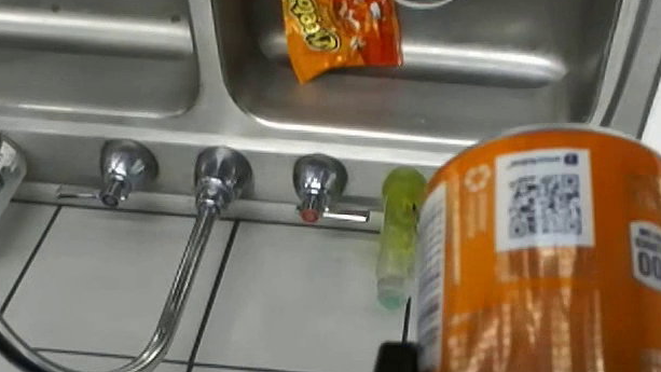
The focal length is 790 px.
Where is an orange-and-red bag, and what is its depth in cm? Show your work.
Pixel: (338, 9)
Endpoints: (284, 22), (393, 3)
Size in pixels = √((393 − 284)² + (22 − 3)²) = 111 px
Actual size ≈ 11.3 cm
Distance = focal length × actual size ÷ size in pixels = 790 × 11.3 ÷ 111 = 80.4 cm
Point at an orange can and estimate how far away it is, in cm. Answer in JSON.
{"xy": [558, 311], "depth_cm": 13.7}
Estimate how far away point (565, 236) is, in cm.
14.3
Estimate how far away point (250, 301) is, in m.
0.812
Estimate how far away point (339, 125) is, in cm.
80.5
